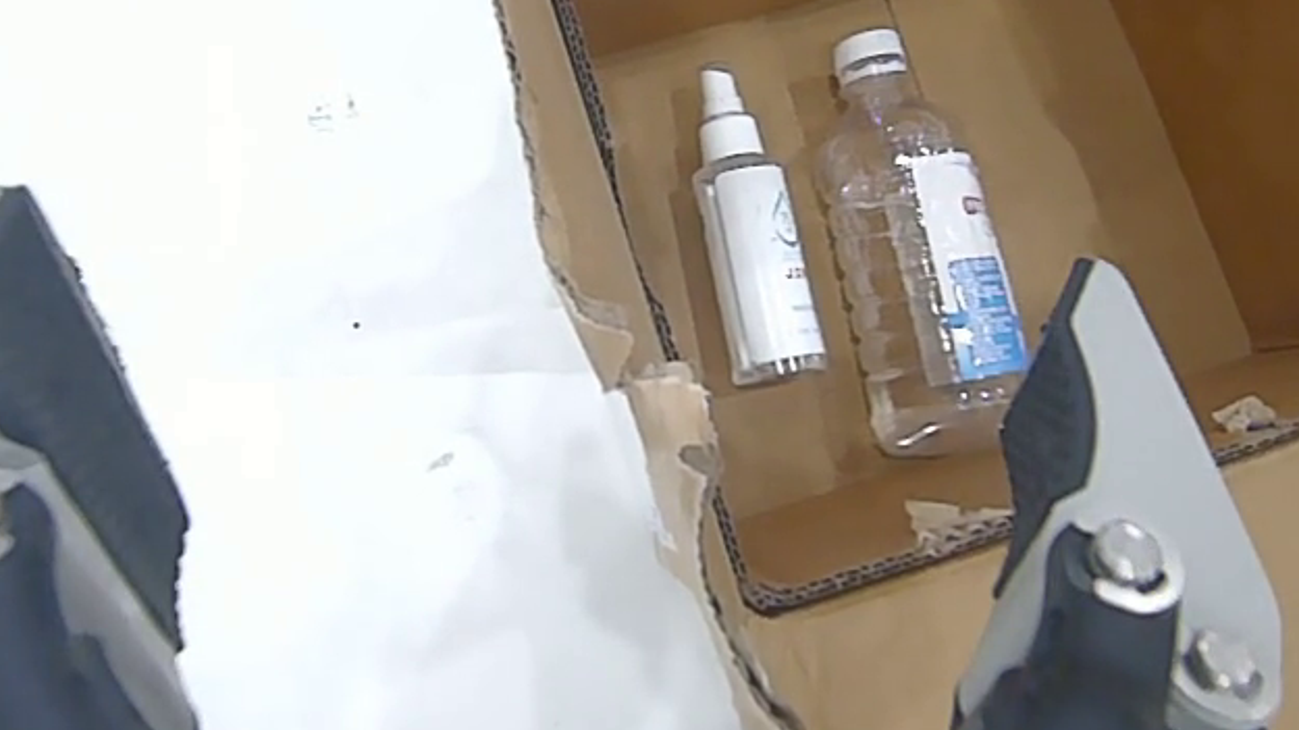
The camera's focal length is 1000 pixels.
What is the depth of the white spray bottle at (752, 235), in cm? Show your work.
True size ≈ 13.7 cm
Edge pixels: (717, 68), (783, 377)
Size in the image = √((783 − 717)² + (377 − 68)²) = 316 px
Distance from the camera = focal length × true size / size in the image = 1000 × 13.7 / 316 = 43.4 cm
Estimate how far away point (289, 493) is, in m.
0.426
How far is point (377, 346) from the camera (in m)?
0.442
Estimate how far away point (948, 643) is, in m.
0.263
